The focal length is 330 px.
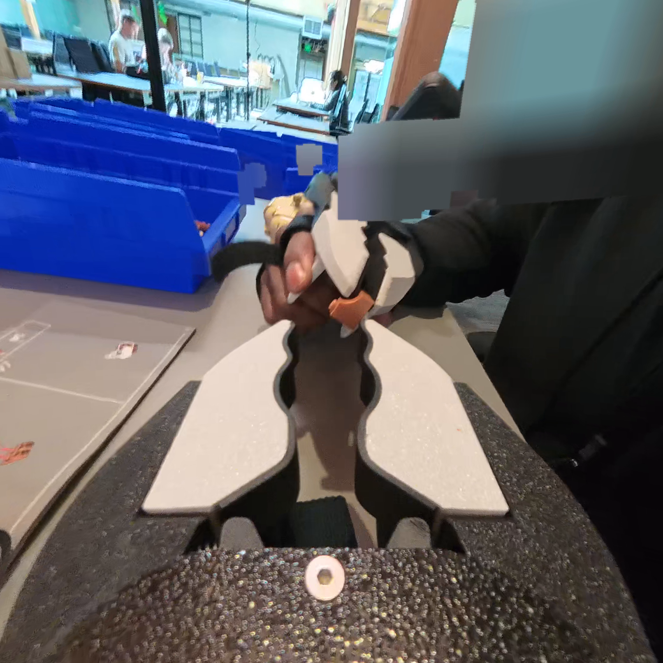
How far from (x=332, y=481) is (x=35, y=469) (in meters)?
0.158

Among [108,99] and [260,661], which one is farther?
[108,99]

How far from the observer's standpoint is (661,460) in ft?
0.596

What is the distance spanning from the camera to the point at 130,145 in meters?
0.437

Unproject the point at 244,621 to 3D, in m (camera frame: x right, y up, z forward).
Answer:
(-0.012, -0.039, 0.042)

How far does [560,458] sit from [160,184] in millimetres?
538

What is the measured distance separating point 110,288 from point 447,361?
0.333 metres

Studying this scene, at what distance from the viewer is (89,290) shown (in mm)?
315

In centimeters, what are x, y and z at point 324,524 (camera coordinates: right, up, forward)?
(-0.4, -10.4, 17.1)

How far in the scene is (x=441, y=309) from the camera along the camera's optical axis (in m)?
0.401

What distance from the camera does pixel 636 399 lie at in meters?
0.198

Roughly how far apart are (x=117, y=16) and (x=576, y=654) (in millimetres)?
7350

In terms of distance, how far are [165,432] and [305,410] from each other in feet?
0.551

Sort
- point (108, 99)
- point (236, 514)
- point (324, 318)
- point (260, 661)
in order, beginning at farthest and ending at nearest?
point (108, 99) → point (324, 318) → point (236, 514) → point (260, 661)

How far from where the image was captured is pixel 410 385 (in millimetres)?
92

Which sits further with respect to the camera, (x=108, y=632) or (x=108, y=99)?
(x=108, y=99)

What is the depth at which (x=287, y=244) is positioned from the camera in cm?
20.7

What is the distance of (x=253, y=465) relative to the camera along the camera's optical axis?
68mm

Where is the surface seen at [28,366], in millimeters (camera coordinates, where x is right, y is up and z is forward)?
(-210, -25, 226)

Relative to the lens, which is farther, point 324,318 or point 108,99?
point 108,99

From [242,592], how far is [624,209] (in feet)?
1.020

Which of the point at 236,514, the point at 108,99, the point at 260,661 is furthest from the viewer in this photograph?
the point at 108,99

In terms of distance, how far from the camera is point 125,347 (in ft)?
0.849
